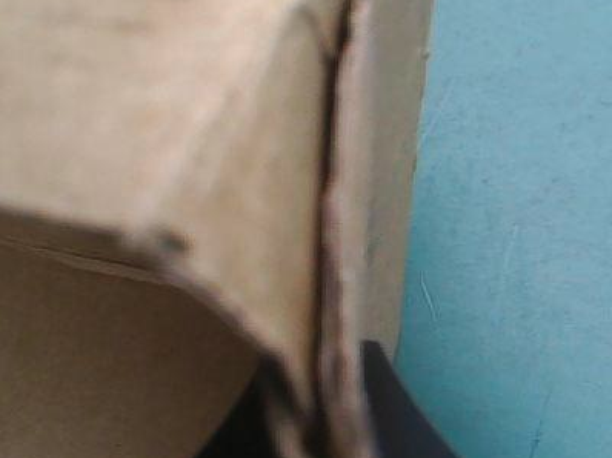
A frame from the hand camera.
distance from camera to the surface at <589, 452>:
22.7 centimetres.
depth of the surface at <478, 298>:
24.1 centimetres.
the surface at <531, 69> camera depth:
25.3 centimetres.
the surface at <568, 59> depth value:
25.1 centimetres.
